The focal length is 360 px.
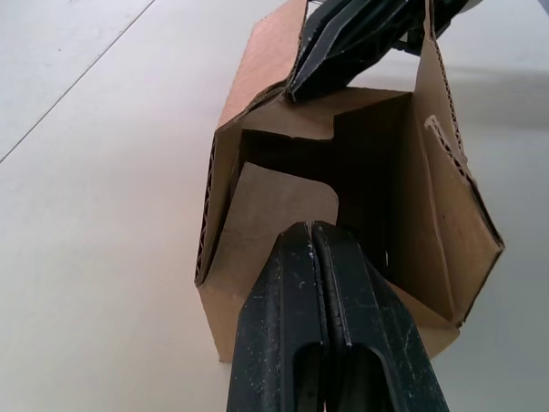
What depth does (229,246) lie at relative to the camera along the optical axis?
4.04 inches

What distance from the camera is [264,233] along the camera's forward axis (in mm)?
107

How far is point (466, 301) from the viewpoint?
0.280ft

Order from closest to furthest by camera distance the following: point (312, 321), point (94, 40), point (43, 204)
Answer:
1. point (312, 321)
2. point (43, 204)
3. point (94, 40)

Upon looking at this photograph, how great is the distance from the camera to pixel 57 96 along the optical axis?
0.263 meters

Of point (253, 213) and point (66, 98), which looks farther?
point (66, 98)

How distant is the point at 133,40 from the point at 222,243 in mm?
285

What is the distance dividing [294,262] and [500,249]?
4.3cm

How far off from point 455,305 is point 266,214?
0.057 m

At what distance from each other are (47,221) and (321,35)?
6.60 inches

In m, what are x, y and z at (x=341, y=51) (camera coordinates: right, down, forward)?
(0.024, -0.054, 0.125)

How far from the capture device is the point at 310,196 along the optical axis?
11.7cm

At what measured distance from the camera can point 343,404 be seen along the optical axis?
2.39 inches

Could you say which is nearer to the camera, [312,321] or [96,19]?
[312,321]

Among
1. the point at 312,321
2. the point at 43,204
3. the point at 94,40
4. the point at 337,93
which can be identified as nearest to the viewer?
the point at 312,321

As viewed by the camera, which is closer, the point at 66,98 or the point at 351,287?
the point at 351,287

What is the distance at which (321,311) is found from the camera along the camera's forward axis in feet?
0.203

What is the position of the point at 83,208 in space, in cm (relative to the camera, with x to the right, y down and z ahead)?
(-10.5, 0.1, 19.6)

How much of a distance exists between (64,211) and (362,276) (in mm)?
184

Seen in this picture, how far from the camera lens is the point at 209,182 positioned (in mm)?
93

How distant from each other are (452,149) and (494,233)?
0.91 inches

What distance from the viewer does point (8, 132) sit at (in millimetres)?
237

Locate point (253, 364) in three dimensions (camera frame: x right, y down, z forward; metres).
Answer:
(-0.003, 0.024, 0.055)
